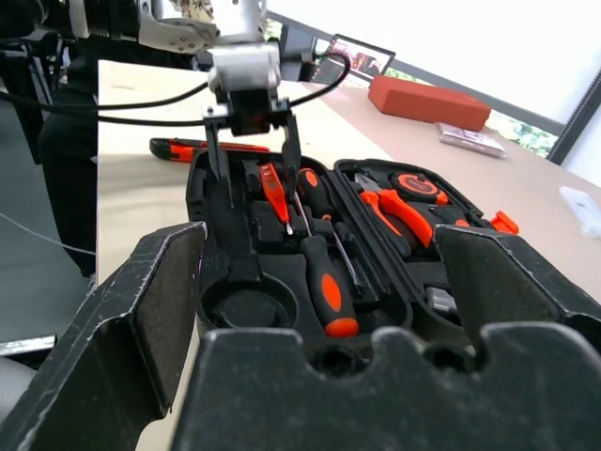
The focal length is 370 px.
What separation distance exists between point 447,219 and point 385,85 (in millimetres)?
449

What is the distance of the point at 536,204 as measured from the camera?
1.698ft

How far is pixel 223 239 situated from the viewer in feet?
0.948

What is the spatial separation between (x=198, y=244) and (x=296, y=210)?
0.764 feet

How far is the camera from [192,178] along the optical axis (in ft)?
1.088

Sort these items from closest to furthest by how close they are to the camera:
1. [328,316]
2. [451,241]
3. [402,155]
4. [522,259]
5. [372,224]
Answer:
[522,259] < [451,241] < [328,316] < [372,224] < [402,155]

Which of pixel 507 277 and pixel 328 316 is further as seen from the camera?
pixel 328 316

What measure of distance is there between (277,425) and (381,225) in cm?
28.7

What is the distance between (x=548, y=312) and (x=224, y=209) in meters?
0.279

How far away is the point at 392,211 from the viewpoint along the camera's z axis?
35.6cm

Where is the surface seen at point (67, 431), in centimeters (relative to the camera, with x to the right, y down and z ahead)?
(-3.1, 2.9, 5.0)

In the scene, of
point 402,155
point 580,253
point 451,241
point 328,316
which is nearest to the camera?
point 451,241

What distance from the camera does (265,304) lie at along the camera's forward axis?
23.6cm

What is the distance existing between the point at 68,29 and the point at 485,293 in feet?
1.126

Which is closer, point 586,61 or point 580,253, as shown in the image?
point 580,253

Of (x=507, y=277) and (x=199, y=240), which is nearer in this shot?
(x=507, y=277)

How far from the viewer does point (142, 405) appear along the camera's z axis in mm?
65

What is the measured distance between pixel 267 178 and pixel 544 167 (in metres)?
0.596

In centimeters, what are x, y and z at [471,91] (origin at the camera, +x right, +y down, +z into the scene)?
(43.1, -32.0, 89.8)

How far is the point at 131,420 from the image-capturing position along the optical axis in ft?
0.205

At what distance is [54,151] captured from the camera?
846 millimetres

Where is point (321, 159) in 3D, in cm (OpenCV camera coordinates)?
(3.5, -8.5, 49.5)

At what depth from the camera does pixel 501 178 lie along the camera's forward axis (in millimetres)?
579
